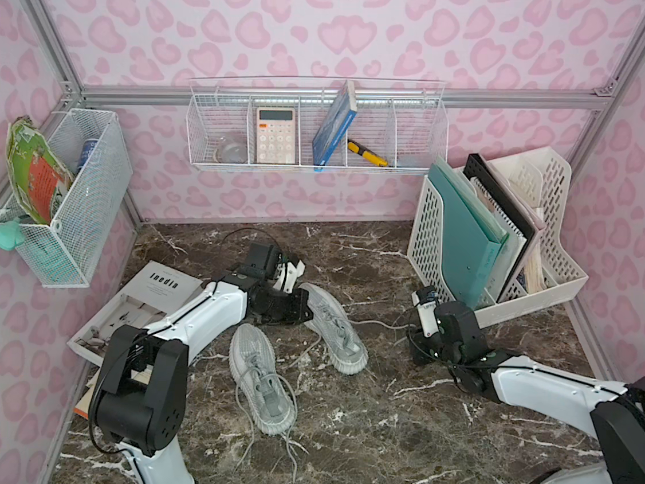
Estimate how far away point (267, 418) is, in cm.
83.0
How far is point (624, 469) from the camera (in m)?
0.45
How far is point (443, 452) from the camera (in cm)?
83.6
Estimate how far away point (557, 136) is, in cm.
107.3
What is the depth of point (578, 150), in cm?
107.8
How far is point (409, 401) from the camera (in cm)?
89.7
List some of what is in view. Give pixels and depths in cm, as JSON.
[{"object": "teal folder", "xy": [475, 238], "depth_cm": 78.5}, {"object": "black clipboard folder", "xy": [476, 167], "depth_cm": 91.0}, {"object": "blue book in shelf", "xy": [339, 117], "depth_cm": 89.2}, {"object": "clear glass bowl", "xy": [230, 153], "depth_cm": 95.8}, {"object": "green red snack bag", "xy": [38, 177], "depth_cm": 76.6}, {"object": "white hardcover book", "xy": [158, 287], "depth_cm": 103.4}]
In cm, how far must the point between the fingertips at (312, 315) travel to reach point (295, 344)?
10.3
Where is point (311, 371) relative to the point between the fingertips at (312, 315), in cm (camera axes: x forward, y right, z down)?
1.7, -0.3, 12.4
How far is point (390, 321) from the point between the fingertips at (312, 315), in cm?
20.9
